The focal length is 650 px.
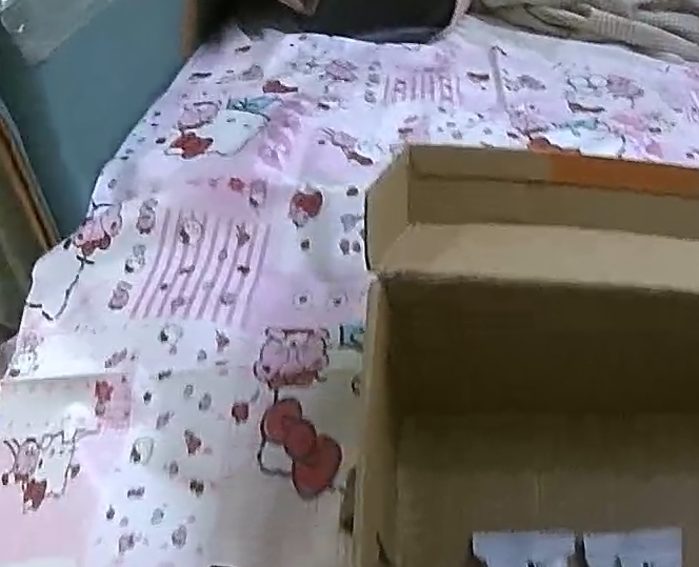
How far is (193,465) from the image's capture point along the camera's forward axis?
0.335m

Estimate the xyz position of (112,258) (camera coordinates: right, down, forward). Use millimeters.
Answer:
(-179, -24, 466)

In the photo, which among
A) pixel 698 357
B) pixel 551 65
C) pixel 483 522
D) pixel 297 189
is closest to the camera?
pixel 698 357

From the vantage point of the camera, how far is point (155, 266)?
1.525 ft

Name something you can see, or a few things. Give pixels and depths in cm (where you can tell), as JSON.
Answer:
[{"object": "teal padded block", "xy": [80, 29], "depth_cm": 46.5}, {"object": "open cardboard box", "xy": [385, 566]}]

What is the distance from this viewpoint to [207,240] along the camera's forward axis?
48.0 centimetres

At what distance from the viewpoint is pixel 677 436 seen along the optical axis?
0.905 feet

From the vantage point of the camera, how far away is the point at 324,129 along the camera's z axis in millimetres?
575

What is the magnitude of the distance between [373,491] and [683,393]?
0.159 metres

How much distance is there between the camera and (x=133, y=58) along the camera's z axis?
60.0 cm

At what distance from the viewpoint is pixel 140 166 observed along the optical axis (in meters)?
0.549

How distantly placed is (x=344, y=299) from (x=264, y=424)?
0.387ft

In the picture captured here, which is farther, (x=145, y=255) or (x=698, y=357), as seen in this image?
(x=145, y=255)

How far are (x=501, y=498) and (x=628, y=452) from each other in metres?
0.065

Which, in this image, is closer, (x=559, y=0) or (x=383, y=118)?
(x=383, y=118)

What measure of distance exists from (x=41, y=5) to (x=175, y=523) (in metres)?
0.363

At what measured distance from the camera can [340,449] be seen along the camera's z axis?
1.103ft

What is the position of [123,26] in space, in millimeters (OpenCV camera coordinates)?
(-224, -247, 561)
